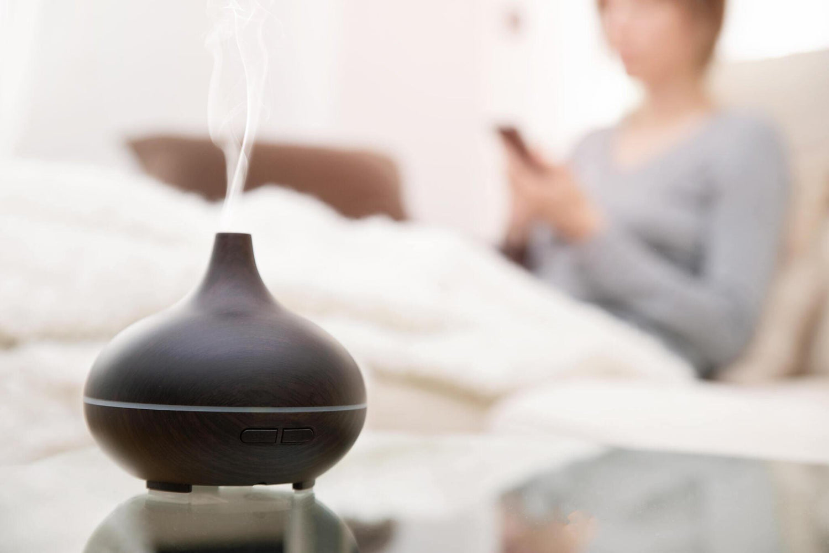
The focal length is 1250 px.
What's the range from the camera to the point at <3, 406>? Use millimetres. A rough figure will do.
Answer: 839 millimeters
How far back from the lens is the diffuser lid? Use millimetres. A rough figure will do.
Answer: 726 millimeters
Is the aroma diffuser in excess of 2000 millimeters from the lens?
Answer: nope
